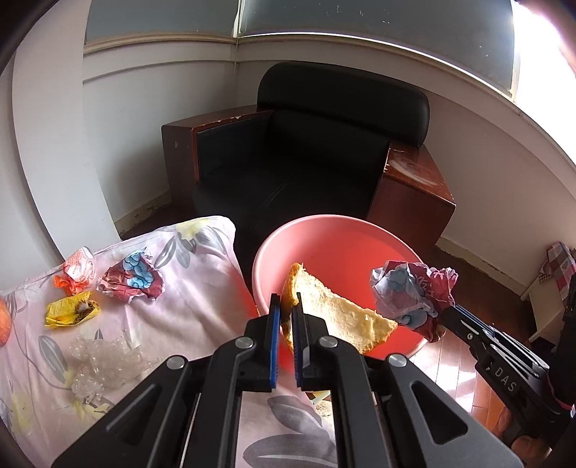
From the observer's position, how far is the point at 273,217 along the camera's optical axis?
1.919 ft

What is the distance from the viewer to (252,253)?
2.003 ft

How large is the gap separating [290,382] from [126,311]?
20.1 cm

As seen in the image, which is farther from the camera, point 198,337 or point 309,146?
point 309,146

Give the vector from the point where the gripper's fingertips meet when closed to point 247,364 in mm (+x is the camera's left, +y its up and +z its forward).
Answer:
(14, -9, -60)

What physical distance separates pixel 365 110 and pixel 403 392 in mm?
981

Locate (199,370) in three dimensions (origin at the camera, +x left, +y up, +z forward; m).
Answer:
(0.033, -0.048, 0.070)

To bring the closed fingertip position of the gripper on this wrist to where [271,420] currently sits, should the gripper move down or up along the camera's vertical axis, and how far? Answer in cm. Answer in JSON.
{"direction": "down", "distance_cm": 11.7}

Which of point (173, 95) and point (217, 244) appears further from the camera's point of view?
point (173, 95)

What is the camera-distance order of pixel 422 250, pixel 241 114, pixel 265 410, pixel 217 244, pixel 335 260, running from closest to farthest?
pixel 265 410, pixel 217 244, pixel 335 260, pixel 422 250, pixel 241 114

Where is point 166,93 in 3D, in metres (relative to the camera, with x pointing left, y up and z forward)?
(0.614, 0.771, 0.817)

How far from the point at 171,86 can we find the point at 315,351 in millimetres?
1280

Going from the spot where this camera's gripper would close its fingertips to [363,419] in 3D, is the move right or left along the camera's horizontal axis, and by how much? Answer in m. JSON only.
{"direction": "right", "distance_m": 0.021}

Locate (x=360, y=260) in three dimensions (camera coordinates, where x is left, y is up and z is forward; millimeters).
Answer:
(-119, -26, 341)

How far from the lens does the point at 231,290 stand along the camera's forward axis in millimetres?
242

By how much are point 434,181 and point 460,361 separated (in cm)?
76.2

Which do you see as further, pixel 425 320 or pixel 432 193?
pixel 432 193

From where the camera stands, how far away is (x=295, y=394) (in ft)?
0.542

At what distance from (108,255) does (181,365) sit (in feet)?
0.910

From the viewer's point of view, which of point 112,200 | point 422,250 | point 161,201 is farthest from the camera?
point 161,201

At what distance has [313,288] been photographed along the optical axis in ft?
0.472

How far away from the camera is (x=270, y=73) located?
0.854 meters

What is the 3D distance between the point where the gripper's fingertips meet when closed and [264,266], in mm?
126

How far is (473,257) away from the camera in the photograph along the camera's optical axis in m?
1.018

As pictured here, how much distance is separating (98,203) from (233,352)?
2.932ft

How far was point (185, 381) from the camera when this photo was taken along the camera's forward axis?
0.197 ft

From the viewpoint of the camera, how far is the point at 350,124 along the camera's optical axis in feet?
2.679
